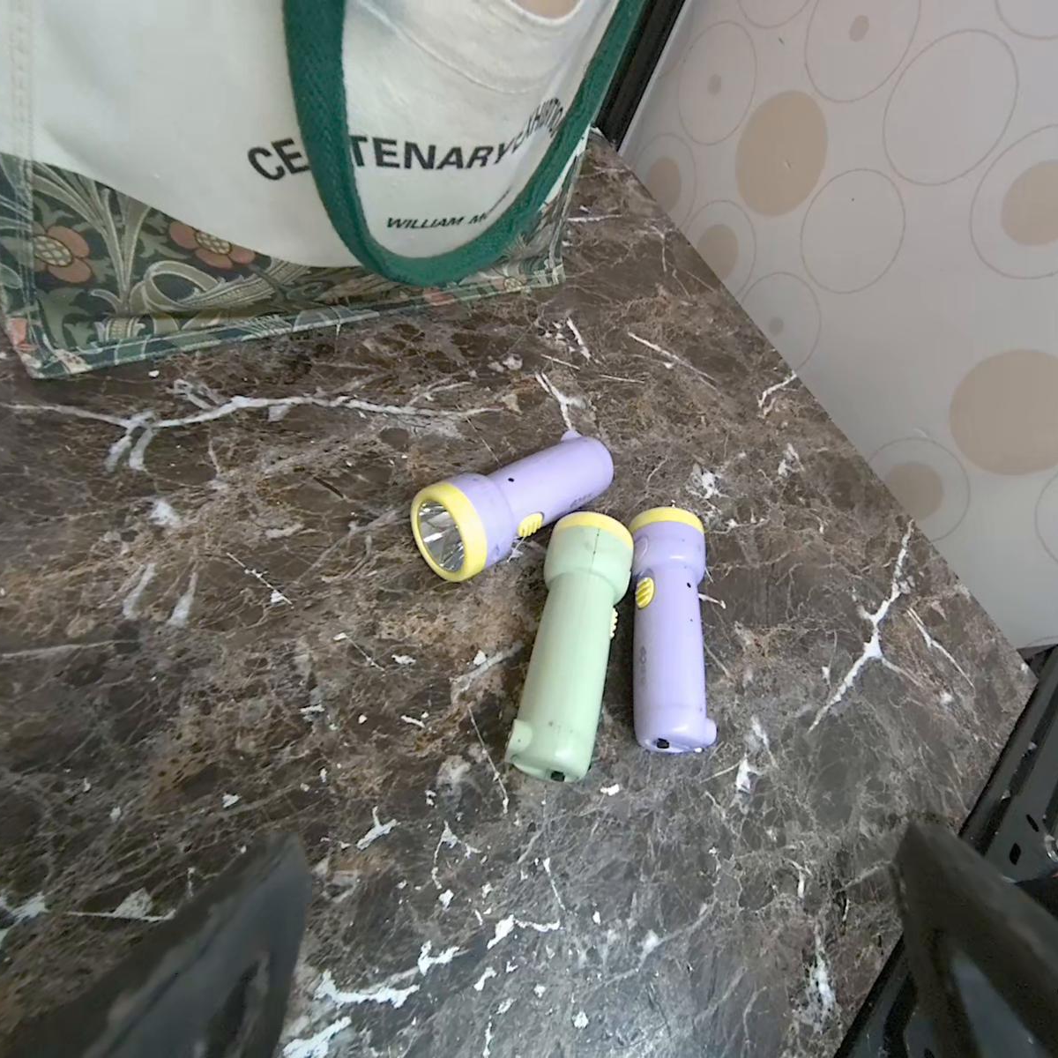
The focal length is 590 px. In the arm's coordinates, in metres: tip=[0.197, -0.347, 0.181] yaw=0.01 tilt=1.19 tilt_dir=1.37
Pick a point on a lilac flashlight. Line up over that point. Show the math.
Lilac flashlight: pixel (670, 681)
Where the gripper would land: (389, 955)
Error right in the image ≈ 0.105 m
Error up in the image ≈ 0.106 m
Image right, in the arm's axes = (cos(yaw), sin(yaw)) = (cos(0.01), sin(0.01)) = (1.000, 0.010)
Image up, in the arm's axes = (-sin(yaw), cos(yaw)) = (-0.010, 1.000)
Move = error right × image right + error up × image up = 0.105 × (1.000, 0.010) + 0.106 × (-0.010, 1.000) = (0.104, 0.107) m
New position = tip + move = (0.197, -0.347) + (0.104, 0.107) = (0.301, -0.240) m
Distance to move = √(0.104² + 0.107²) = 0.149 m
Already lined up (within 0.02 m)? 0.149 ≥ 0.02, so no
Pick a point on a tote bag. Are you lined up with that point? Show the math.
Tote bag: pixel (205, 170)
Where the gripper would land: (389, 955)
Error right in the image ≈ -0.137 m
Error up in the image ≈ 0.220 m
Image right, in the arm's axes = (cos(yaw), sin(yaw)) = (cos(0.01), sin(0.01)) = (1.000, 0.010)
Image up, in the arm's axes = (-sin(yaw), cos(yaw)) = (-0.010, 1.000)
Move = error right × image right + error up × image up = -0.137 × (1.000, 0.010) + 0.220 × (-0.010, 1.000) = (-0.139, 0.219) m
New position = tip + move = (0.197, -0.347) + (-0.139, 0.219) = (0.058, -0.128) m
Distance to move = √((-0.139)² + 0.219²) = 0.259 m
Lined up (within 0.02 m)? 0.259 ≥ 0.02, so no
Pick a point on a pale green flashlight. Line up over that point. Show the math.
Pale green flashlight: pixel (587, 563)
Where the gripper would land: (389, 955)
Error right in the image ≈ 0.056 m
Error up in the image ≈ 0.150 m
Image right, in the arm's axes = (cos(yaw), sin(yaw)) = (cos(0.01), sin(0.01)) = (1.000, 0.010)
Image up, in the arm's axes = (-sin(yaw), cos(yaw)) = (-0.010, 1.000)
Move = error right × image right + error up × image up = 0.056 × (1.000, 0.010) + 0.150 × (-0.010, 1.000) = (0.054, 0.151) m
New position = tip + move = (0.197, -0.347) + (0.054, 0.151) = (0.251, -0.196) m
Distance to move = √(0.054² + 0.151²) = 0.160 m
Already lined up (within 0.02 m)? 0.160 ≥ 0.02, so no
